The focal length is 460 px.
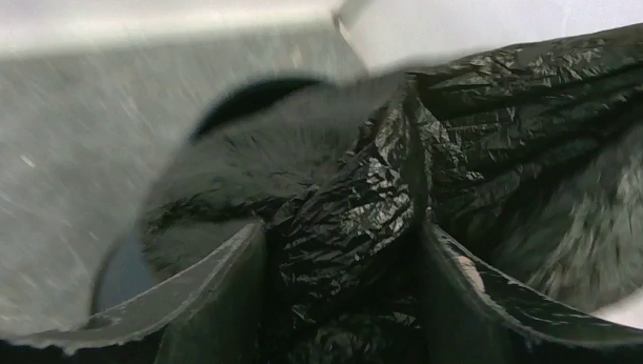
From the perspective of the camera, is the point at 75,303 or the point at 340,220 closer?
the point at 340,220

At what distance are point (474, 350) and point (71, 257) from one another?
44.4 centimetres

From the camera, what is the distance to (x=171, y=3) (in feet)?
1.943

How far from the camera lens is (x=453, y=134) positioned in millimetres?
152

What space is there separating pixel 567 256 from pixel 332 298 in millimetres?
80

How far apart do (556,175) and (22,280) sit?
0.441 metres

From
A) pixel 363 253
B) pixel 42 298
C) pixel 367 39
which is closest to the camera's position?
pixel 363 253

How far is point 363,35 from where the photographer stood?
2.760 feet

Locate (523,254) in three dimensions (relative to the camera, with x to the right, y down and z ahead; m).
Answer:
(0.067, 0.024, 0.147)

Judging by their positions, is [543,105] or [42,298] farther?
[42,298]

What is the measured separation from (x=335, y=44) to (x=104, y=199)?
0.472m

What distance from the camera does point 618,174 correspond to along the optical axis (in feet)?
0.488

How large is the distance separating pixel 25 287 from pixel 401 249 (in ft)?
1.314

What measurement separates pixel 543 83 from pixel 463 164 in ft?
0.132

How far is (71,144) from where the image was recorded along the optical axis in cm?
48.5

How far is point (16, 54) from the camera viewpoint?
1.629 feet

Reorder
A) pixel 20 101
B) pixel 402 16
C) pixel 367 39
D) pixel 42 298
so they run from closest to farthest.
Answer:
pixel 42 298 < pixel 20 101 < pixel 402 16 < pixel 367 39

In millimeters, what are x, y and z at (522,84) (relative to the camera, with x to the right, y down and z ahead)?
(70, -34, 153)

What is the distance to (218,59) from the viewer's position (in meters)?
0.637

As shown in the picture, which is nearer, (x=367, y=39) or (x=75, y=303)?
(x=75, y=303)

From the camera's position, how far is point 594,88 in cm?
15.0

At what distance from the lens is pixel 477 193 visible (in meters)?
0.151

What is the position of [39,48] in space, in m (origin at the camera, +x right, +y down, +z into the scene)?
(-0.309, -0.146, 0.511)
